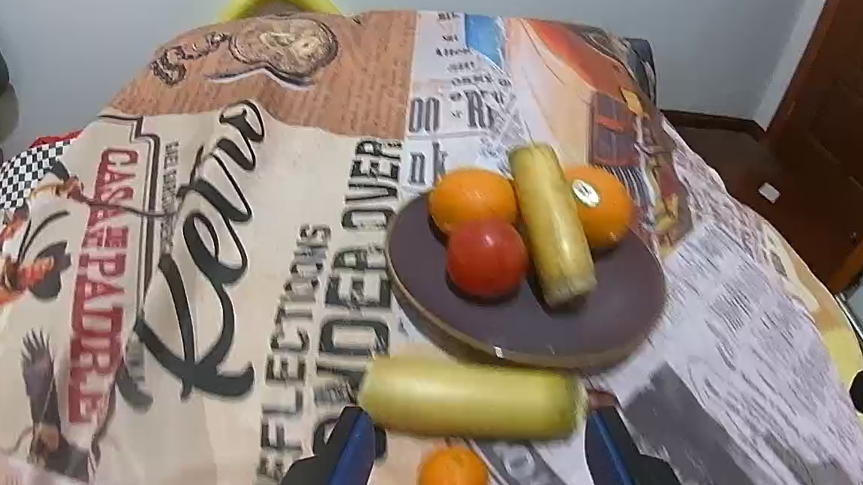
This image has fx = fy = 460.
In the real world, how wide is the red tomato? 48 millimeters or so.
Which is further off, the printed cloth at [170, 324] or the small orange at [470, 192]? That would be the small orange.
